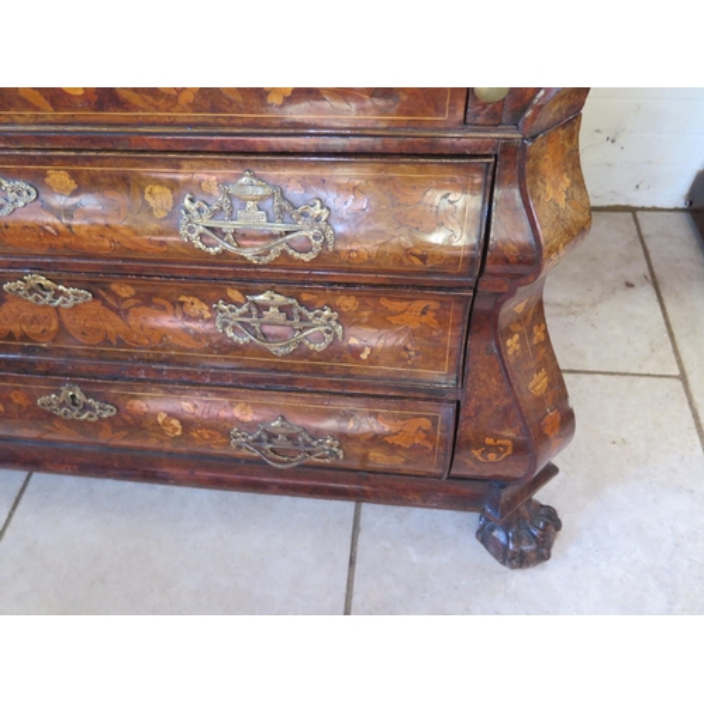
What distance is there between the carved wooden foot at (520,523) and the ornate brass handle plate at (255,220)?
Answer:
56.5 cm
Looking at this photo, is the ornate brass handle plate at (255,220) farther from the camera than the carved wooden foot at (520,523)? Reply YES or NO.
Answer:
NO
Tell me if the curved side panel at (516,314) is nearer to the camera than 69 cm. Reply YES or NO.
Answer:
NO
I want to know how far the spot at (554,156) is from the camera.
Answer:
107.0 cm
